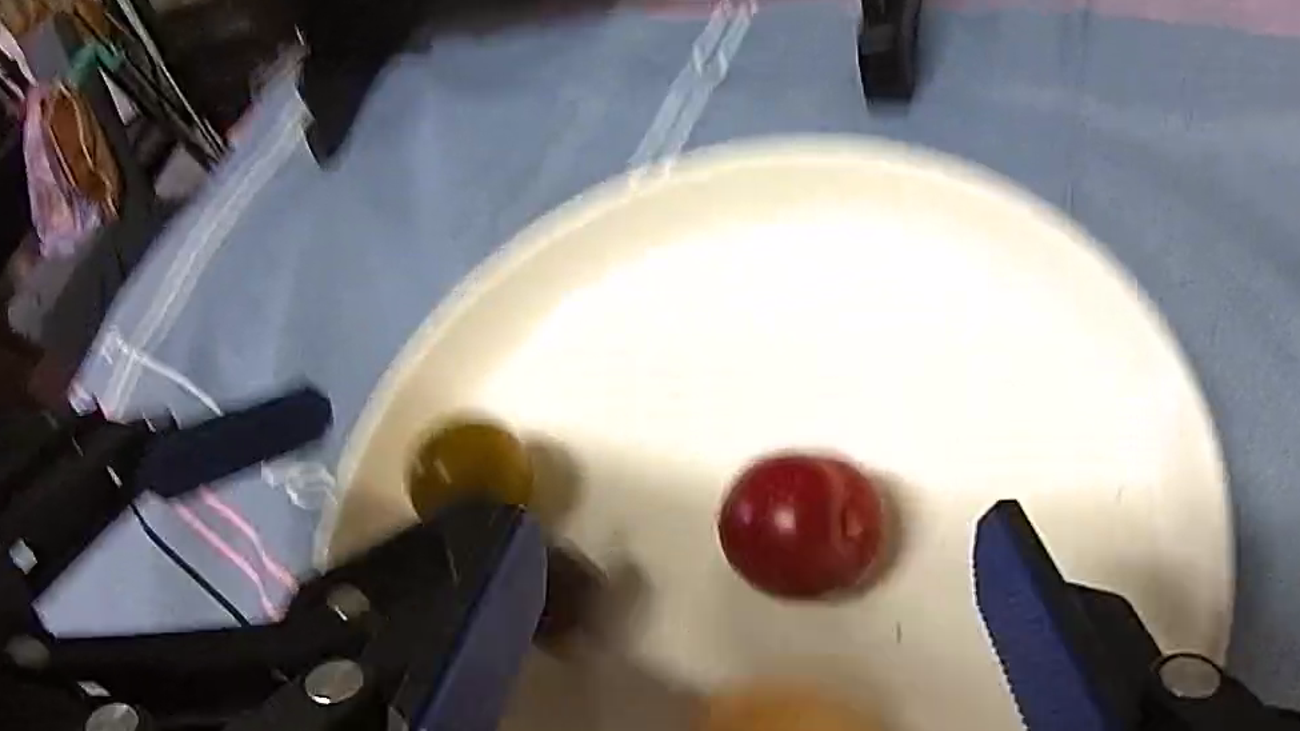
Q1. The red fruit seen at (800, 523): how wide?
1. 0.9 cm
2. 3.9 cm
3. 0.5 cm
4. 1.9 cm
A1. 2

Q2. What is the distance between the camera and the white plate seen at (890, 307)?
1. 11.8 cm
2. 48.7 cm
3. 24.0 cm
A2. 3

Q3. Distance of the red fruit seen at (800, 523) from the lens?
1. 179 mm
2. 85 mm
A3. 1

